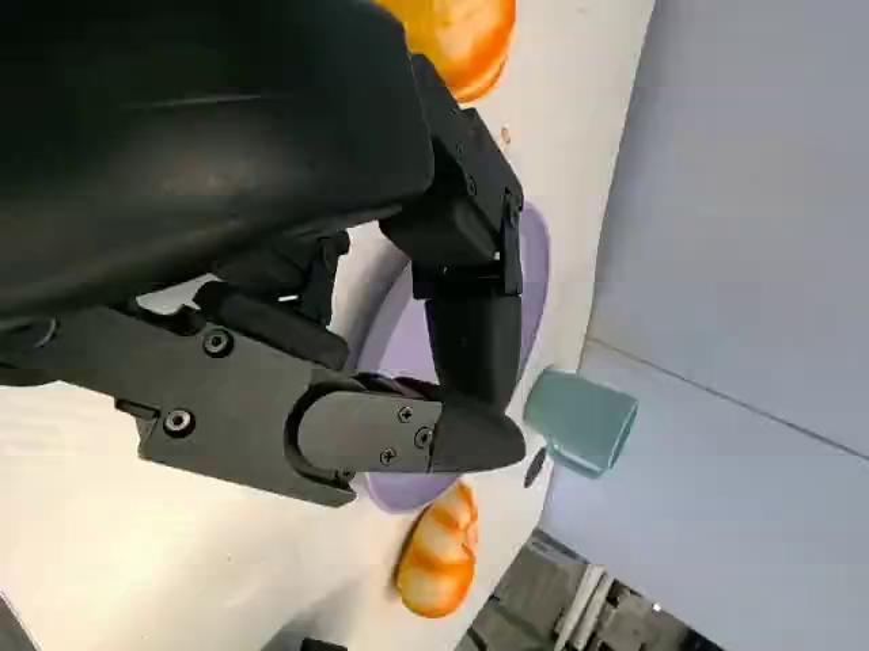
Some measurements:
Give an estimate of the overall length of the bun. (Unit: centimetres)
10.7 cm

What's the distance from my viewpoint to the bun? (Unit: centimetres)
40.5 cm

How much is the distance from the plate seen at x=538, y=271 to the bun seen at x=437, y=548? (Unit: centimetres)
22.1 cm

